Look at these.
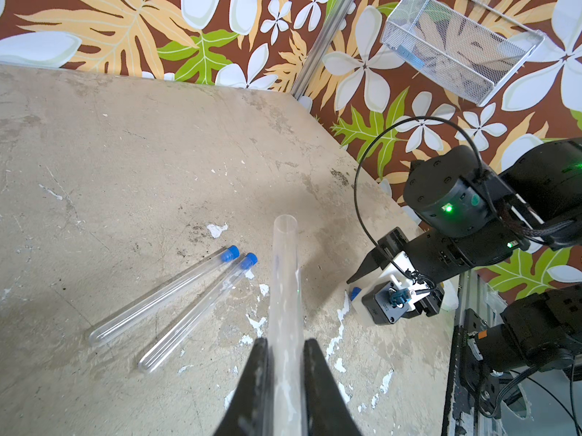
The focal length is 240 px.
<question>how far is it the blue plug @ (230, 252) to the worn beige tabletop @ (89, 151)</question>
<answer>0.212 m.</answer>
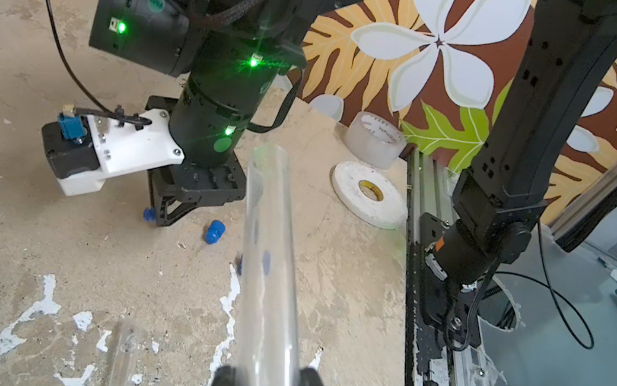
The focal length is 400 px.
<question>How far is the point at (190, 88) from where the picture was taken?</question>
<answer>0.283 m.</answer>
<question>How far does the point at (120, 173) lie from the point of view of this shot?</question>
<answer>0.279 m.</answer>
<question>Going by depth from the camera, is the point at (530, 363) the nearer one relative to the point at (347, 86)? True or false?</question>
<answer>True.</answer>
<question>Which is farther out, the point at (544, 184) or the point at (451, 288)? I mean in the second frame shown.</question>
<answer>The point at (451, 288).</answer>
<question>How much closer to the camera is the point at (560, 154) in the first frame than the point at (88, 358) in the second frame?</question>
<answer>0.054 m.</answer>
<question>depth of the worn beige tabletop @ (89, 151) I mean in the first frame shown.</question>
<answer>0.298 m.</answer>
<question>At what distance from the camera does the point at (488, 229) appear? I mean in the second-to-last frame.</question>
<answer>0.250 m.</answer>
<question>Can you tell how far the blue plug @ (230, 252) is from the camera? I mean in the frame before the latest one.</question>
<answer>0.302 m.</answer>
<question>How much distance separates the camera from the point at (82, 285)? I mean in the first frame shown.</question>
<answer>0.217 m.</answer>
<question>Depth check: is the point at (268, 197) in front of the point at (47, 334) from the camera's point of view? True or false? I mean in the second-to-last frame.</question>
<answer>False.</answer>
